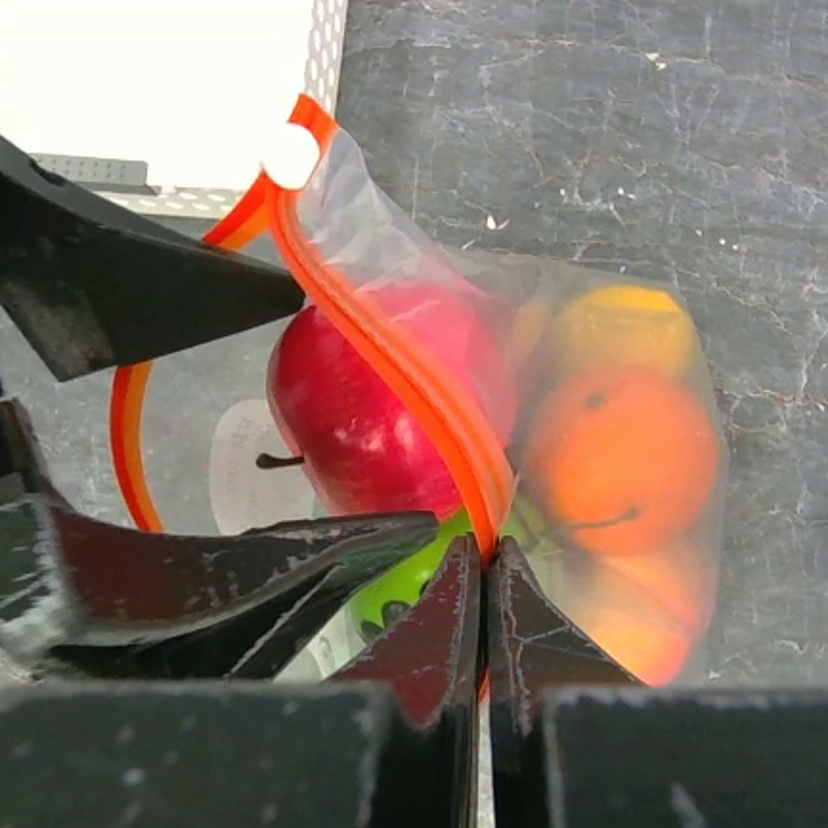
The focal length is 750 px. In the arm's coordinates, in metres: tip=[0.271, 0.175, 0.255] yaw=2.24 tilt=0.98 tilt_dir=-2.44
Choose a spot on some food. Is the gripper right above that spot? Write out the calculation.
Food: pixel (370, 457)
Where the gripper would land: (510, 534)
Gap right in the image ≈ -0.035 m
Gap up in the image ≈ 0.023 m
Image right, in the arm's axes = (cos(yaw), sin(yaw)) = (cos(2.24), sin(2.24)) = (-0.620, 0.784)
Image up, in the arm's axes = (-sin(yaw), cos(yaw)) = (-0.784, -0.620)
Move = gap right * image right + gap up * image up = -0.035 * (-0.620, 0.784) + 0.023 * (-0.784, -0.620) = (0.004, -0.042) m
Target = tip + move = (0.271, 0.175) + (0.004, -0.042) = (0.275, 0.133) m
Length of the move = sqrt(0.004^2 + (-0.042)^2) = 0.042 m
Lined up (within 0.02 m)? 0.042 >= 0.02, so no
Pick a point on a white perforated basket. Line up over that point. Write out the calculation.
White perforated basket: pixel (148, 100)
Where the gripper would land: (510, 534)
Gap right in the image ≈ -0.200 m
Gap up in the image ≈ 0.241 m
Image right, in the arm's axes = (cos(yaw), sin(yaw)) = (cos(2.24), sin(2.24)) = (-0.620, 0.784)
Image up, in the arm's axes = (-sin(yaw), cos(yaw)) = (-0.784, -0.620)
Move = gap right * image right + gap up * image up = -0.200 * (-0.620, 0.784) + 0.241 * (-0.784, -0.620) = (-0.065, -0.306) m
Target = tip + move = (0.271, 0.175) + (-0.065, -0.306) = (0.206, -0.131) m
Length of the move = sqrt((-0.065)^2 + (-0.306)^2) = 0.313 m
Lined up before the move (within 0.02 m)? 0.313 >= 0.02, so no
